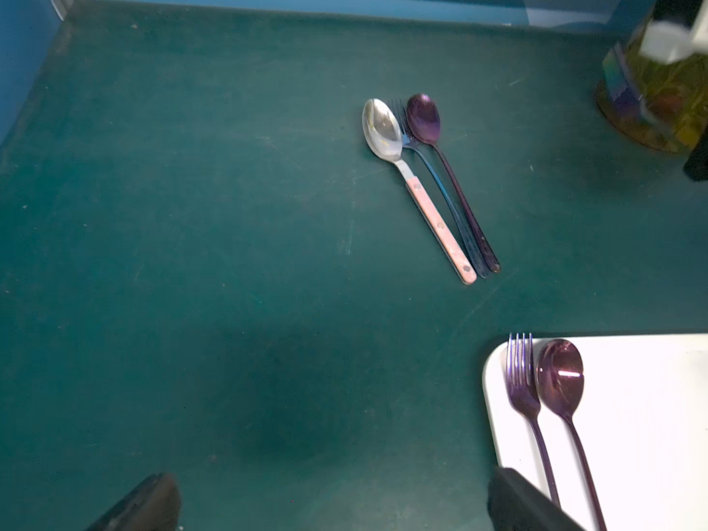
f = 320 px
Looking through the camera, the purple spoon at [560, 373] is about 24.8 cm away.
Measured from the camera, the purple fork at [524, 394] is 25.0 cm away.
In this image, the depth of the pink-handled silver spoon at [416, 184] is roughly 32.6 cm.
The extra depth of point [602, 148] over point [223, 317] is 14.2 cm.
Taking depth into account, the pink-handled silver spoon at [416, 184] and the purple spoon at [560, 373] are 19.3 cm apart.
The range from the camera to point [215, 495] is 20.0 cm.
Looking at point [598, 274] and point [336, 471], what sits nearer the lens is point [336, 471].
